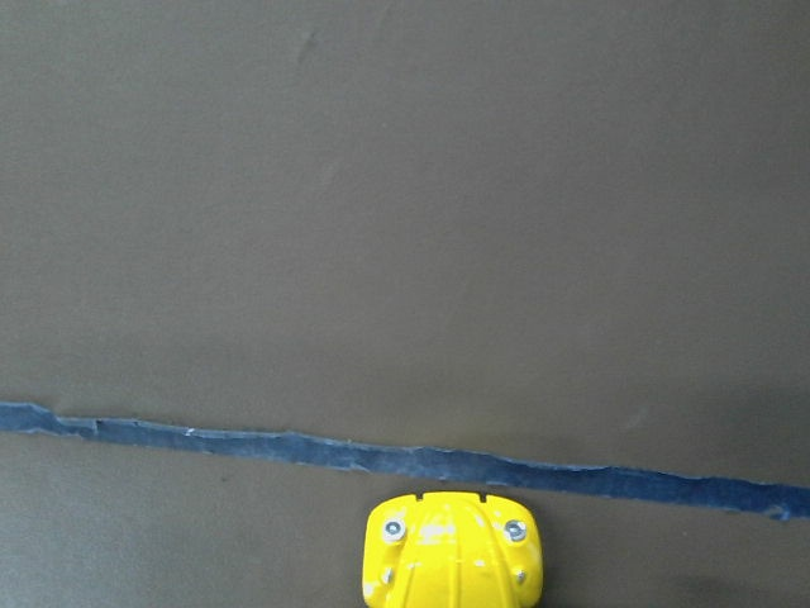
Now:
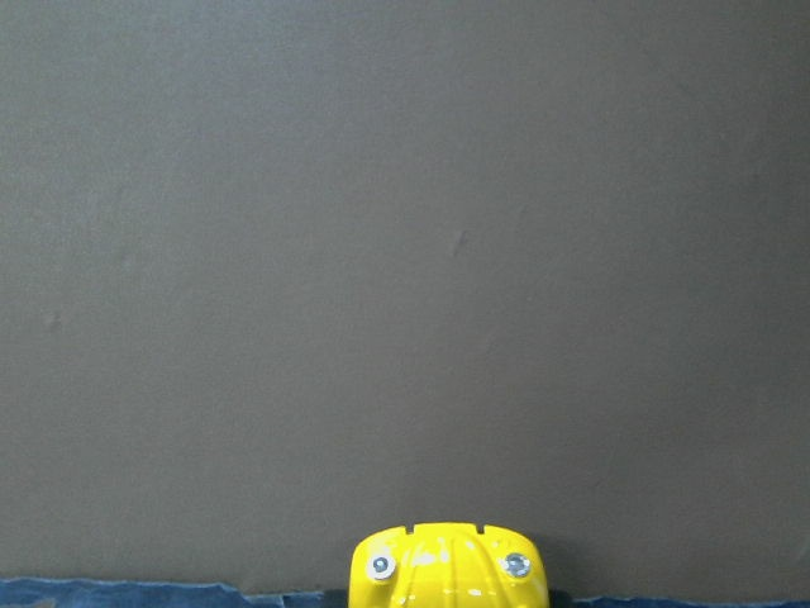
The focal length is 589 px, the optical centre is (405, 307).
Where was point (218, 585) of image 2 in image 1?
[29, 405]
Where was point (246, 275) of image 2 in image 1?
[45, 63]
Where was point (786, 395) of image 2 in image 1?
[654, 264]
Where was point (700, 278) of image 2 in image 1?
[586, 119]
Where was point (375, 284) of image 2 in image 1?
[201, 89]
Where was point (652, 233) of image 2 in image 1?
[539, 57]
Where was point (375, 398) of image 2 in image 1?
[199, 225]
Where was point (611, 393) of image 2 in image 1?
[464, 243]
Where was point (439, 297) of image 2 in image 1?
[278, 112]
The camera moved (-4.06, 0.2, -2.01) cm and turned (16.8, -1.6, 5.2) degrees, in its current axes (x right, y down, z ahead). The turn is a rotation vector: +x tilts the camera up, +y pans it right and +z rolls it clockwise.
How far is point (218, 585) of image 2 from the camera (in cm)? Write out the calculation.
Same point in image 1: (29, 405)
Lens distortion: small
Corrected for the turn = (29, 405) rotated by (-16.8, 1.6, -5.2) degrees = (32, 631)
Parallax in x = 32 − 218 = -186 px
Pixels from centre = 32 − 405 = -373 px
Depth = (focal length × move right − pixels from centre × move ahead) ÷ parallax = (589 × (-4.06) − (-373) × (-2.01)) ÷ (-186) = (-2391.34 − 749.73) ÷ (-186) = -3141.07 ÷ (-186) = 16.9 cm
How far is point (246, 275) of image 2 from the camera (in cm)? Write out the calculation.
Same point in image 1: (45, 63)
Lens distortion: small
Corrected for the turn = (45, 63) rotated by (-16.8, 1.6, -5.2) degrees = (78, 280)
Parallax in x = 78 − 246 = -168 px
Pixels from centre = 78 − 405 = -327 px
Depth = (focal length × move right − pixels from centre × move ahead) ÷ parallax = (589 × (-4.06) − (-327) × (-2.01)) ÷ (-168) = (-2391.34 − 657.27) ÷ (-168) = -3048.61 ÷ (-168) = 18.1 cm
